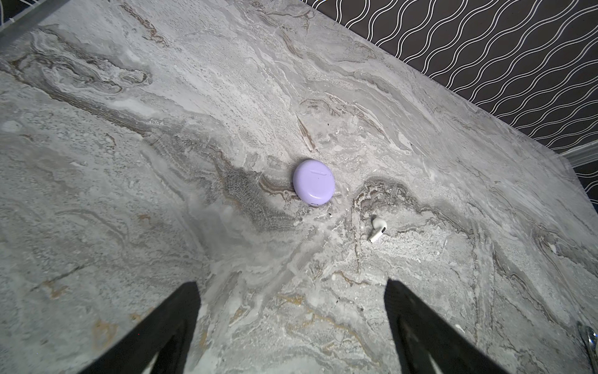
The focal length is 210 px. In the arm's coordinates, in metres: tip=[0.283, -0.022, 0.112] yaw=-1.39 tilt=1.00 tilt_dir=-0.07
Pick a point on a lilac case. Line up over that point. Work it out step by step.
Lilac case: at (313, 183)
Going straight down, the gripper lands at: (249, 295)
Gap right in the picture ~ 0.058 m
Gap up in the picture ~ 0.101 m
Picture right, in the arm's axes = (cos(yaw), sin(yaw)) = (cos(-1.39), sin(-1.39)) = (0.180, -0.984)
Picture up, in the arm's axes = (-sin(yaw), cos(yaw)) = (0.984, 0.180)
Move = gap right * picture right + gap up * picture up = 0.058 * (0.180, -0.984) + 0.101 * (0.984, 0.180) = (0.110, -0.039) m
New position = tip + move = (0.283, -0.022) + (0.110, -0.039) = (0.393, -0.061) m
Length of the move = sqrt(0.110**2 + (-0.039)**2) = 0.117 m
Lined up before moving (within 0.02 m)? 0.117 >= 0.02, so no
